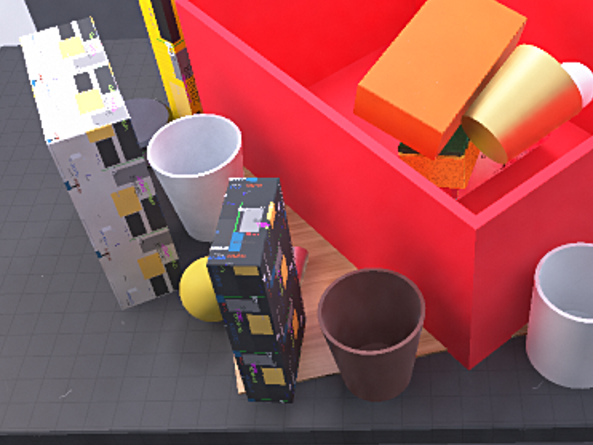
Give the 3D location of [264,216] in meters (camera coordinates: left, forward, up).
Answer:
(0.022, 0.583, 0.004)

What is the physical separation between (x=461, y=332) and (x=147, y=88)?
518 millimetres

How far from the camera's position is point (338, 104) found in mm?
930

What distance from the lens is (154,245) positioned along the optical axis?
0.730m

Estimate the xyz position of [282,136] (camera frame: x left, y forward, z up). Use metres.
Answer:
(0.013, 0.753, 0.076)

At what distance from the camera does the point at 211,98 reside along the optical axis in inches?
33.62

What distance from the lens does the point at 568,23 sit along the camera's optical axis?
2.613ft

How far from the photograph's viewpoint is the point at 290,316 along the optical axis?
658 millimetres

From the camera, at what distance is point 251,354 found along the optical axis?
2.070 ft

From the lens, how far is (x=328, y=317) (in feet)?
2.127

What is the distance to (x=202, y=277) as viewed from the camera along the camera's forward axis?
707 millimetres
